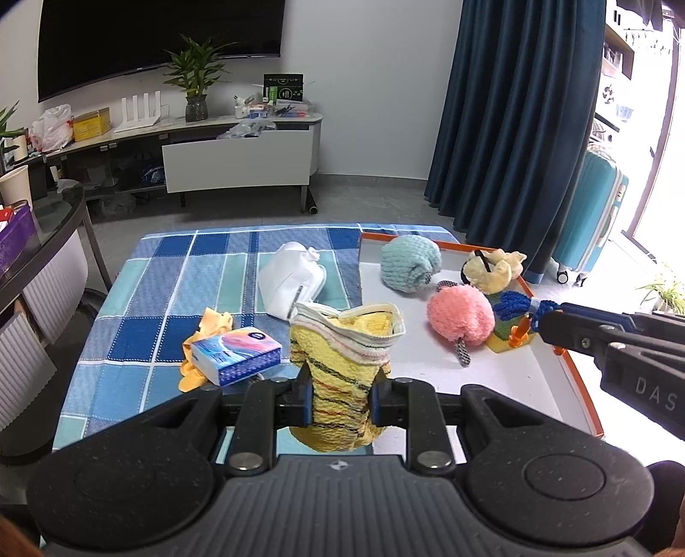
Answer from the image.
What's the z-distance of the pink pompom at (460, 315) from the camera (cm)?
32
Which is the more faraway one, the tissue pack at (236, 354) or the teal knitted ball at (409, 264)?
teal knitted ball
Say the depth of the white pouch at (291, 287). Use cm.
37
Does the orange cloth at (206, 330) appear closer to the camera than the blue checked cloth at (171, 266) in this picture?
yes
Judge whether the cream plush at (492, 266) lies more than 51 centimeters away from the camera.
no
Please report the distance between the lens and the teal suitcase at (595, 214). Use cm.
102
